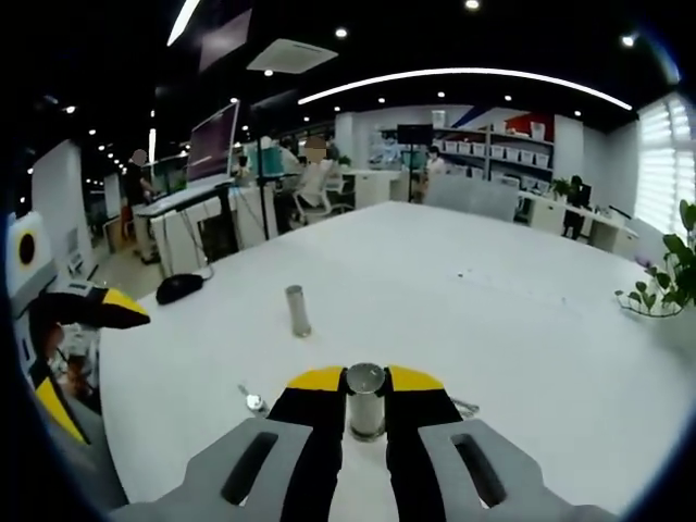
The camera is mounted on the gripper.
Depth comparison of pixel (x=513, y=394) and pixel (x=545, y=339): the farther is pixel (x=545, y=339).
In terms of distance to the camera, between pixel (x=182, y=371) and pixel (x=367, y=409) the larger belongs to pixel (x=182, y=371).
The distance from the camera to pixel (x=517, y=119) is 3.388 metres.
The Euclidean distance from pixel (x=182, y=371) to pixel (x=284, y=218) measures 2.267 metres.
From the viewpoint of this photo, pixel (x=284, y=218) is 2.295 metres away.
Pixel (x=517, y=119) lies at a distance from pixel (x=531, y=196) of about 2.976 metres.
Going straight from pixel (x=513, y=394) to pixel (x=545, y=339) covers 0.118 metres.
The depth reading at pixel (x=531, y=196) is 2.163 metres.
